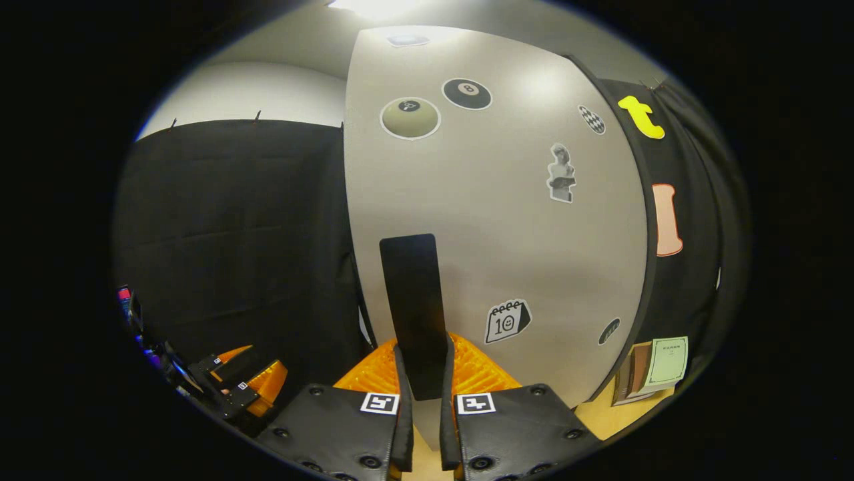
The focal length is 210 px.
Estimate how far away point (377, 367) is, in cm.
8.8
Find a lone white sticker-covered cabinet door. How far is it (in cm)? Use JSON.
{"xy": [494, 221], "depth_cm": 14.3}
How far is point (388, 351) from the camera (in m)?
0.10
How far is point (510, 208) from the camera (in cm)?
14.3
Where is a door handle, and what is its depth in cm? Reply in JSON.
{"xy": [412, 304], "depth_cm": 10.4}
